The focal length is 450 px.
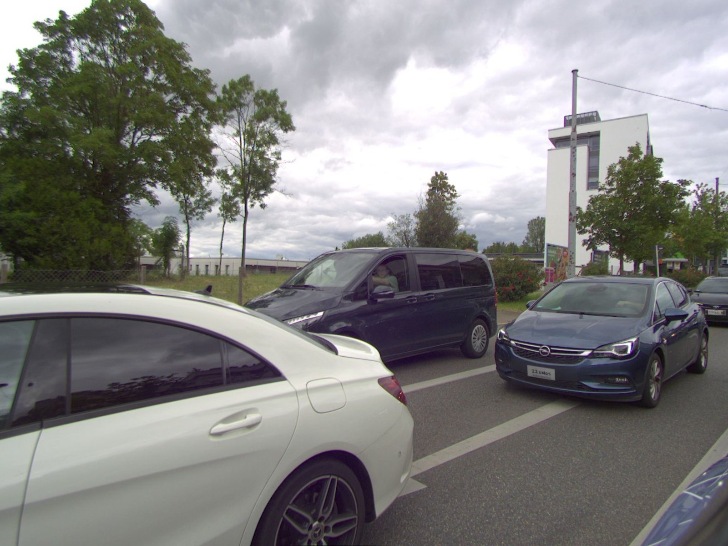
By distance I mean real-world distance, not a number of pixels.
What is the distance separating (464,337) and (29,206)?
2080 cm

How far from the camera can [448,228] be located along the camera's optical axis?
2362 inches

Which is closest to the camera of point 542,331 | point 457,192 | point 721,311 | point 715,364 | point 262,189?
point 542,331

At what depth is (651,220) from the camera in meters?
26.4

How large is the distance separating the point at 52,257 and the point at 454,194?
53788 mm

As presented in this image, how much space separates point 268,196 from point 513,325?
30420 millimetres

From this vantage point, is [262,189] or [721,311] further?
[262,189]

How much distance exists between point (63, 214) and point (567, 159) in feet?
240

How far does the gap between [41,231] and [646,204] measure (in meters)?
32.4

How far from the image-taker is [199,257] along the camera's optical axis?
218ft

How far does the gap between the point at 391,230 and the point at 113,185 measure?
4135 cm

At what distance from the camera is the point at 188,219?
3849cm

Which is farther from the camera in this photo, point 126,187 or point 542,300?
point 126,187

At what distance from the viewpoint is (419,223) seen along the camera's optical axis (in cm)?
6167

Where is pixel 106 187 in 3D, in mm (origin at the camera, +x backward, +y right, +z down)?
(-23693, -14018, -4497)

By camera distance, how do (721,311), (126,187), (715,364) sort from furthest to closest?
(126,187) → (721,311) → (715,364)

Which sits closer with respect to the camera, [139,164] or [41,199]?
[41,199]

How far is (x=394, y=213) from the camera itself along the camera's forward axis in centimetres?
6006

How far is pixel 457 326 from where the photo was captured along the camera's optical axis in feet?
24.8

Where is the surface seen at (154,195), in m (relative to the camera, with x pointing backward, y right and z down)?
(-23.11, -11.06, -3.94)

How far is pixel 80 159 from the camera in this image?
2046 centimetres

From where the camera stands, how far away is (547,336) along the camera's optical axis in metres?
5.37

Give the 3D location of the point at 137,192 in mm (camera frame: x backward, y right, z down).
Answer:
(-23379, -12079, -4125)
